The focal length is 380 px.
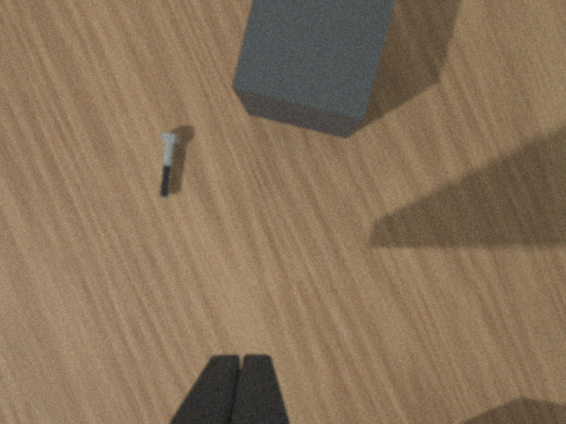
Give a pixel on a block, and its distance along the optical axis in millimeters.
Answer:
(311, 61), 107 millimeters

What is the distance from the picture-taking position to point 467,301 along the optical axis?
0.484 ft

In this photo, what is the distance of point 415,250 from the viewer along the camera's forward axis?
0.15 metres

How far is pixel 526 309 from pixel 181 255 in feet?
0.44

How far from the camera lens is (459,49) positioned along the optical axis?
0.469 feet

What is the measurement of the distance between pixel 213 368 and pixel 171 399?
82mm

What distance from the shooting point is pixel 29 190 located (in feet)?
0.50

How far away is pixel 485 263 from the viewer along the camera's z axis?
0.15 meters

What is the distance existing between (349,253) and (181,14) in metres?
0.11

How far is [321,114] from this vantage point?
0.375 feet

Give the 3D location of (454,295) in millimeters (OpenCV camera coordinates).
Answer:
(66, 32, 147)

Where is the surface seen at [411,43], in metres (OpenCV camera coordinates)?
(0.048, -0.063, 0.143)

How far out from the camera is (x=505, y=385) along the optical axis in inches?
5.85

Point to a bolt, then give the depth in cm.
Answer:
[168, 160], 14.3 cm

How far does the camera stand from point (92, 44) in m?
0.15

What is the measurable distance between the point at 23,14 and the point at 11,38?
0.01 metres
